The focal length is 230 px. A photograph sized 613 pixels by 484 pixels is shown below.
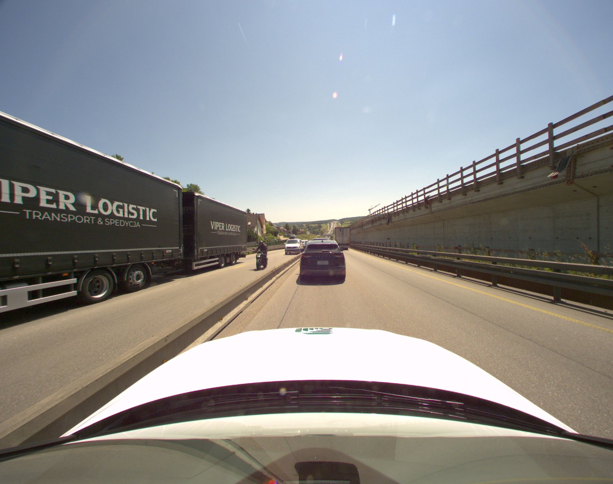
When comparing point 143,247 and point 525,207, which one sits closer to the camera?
point 143,247

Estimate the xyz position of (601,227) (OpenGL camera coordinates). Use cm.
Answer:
(1030, 45, -811)

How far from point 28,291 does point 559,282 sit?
37.6 feet

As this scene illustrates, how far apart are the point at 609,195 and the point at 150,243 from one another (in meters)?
16.0

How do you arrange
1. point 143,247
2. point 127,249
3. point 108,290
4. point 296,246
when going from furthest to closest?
point 296,246 → point 143,247 → point 127,249 → point 108,290

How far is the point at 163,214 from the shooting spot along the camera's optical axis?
877 cm

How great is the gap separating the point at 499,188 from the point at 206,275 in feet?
49.1

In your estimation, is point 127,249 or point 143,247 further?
point 143,247

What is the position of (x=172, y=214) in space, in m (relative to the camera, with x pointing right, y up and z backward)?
(-5.57, 1.03, -9.23)

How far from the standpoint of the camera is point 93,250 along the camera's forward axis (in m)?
5.97

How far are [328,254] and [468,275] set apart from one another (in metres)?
6.78

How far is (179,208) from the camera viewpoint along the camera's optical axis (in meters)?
9.85

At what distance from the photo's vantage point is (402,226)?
27.6m

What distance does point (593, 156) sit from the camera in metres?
7.43

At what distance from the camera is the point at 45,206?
4.98m

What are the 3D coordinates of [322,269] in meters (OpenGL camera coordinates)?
(0.41, -1.00, -8.20)

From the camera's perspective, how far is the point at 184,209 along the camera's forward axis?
10157mm

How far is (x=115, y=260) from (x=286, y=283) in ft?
17.0

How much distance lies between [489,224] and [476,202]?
1.67 meters

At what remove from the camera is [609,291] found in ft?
14.4

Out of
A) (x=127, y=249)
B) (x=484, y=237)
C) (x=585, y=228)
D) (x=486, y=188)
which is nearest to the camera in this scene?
(x=127, y=249)

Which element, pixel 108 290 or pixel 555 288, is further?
pixel 108 290

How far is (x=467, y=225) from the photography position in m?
15.4
